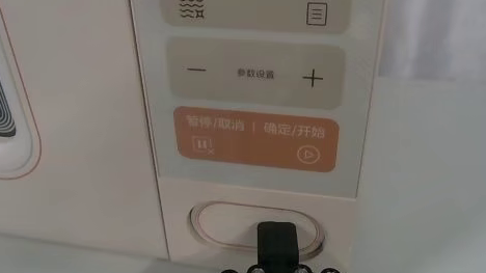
- How much length does the button at 282,74 have, in mm? No need to be exact.
= 58
